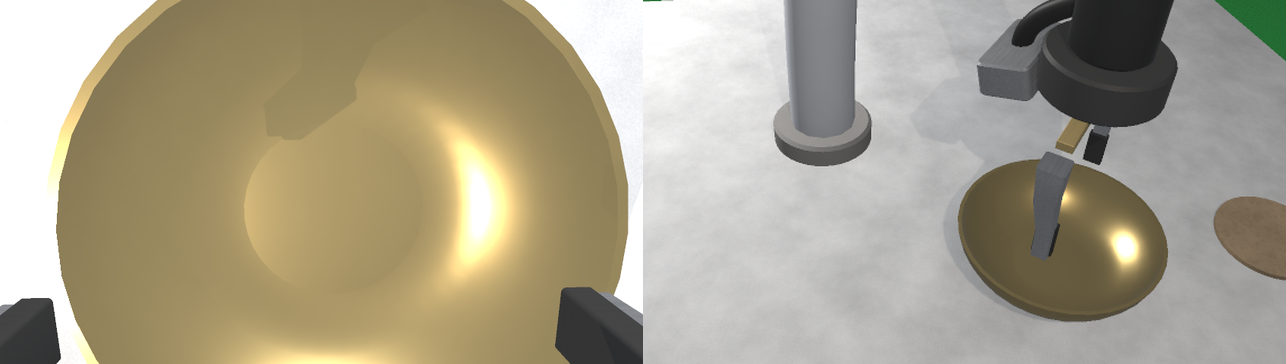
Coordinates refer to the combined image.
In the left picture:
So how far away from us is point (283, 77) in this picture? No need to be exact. The camera is 155 millimetres from point (283, 77).
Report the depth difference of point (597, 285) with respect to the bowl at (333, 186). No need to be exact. -29 millimetres, approximately.
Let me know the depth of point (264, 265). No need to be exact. That's 175 millimetres.
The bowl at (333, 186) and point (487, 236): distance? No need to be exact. My estimate is 58 millimetres.
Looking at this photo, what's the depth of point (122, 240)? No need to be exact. Its depth is about 151 millimetres.
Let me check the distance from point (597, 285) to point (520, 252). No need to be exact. ~27 millimetres
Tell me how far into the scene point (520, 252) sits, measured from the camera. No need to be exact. That's 162 millimetres.
